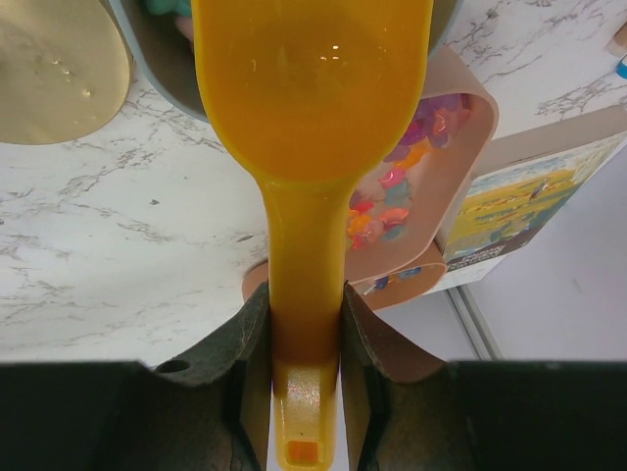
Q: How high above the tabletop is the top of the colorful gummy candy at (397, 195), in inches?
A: 0.8 inches
